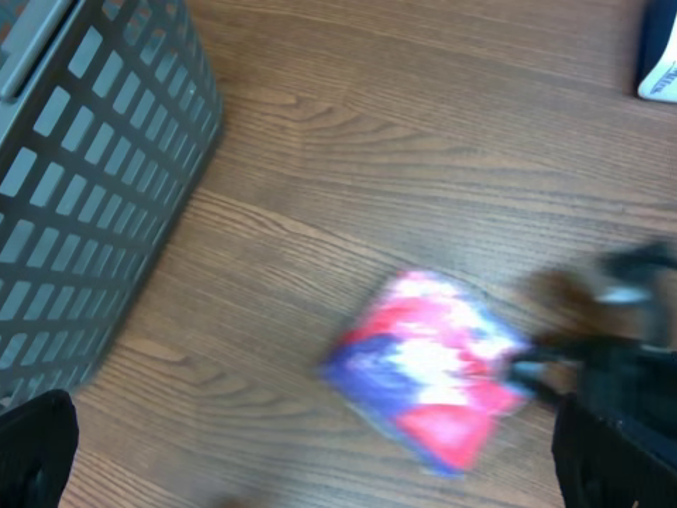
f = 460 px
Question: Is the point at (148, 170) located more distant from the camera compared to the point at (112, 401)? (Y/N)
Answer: N.

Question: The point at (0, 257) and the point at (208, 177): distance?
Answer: 24.6 cm.

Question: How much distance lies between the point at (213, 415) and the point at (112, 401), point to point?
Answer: 10.7 cm.

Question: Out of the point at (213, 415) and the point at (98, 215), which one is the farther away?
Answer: The point at (213, 415).

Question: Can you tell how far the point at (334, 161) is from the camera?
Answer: 45.7 cm.

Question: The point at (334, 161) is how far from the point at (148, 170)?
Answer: 18.5 cm.

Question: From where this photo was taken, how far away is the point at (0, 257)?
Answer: 23.9 cm.

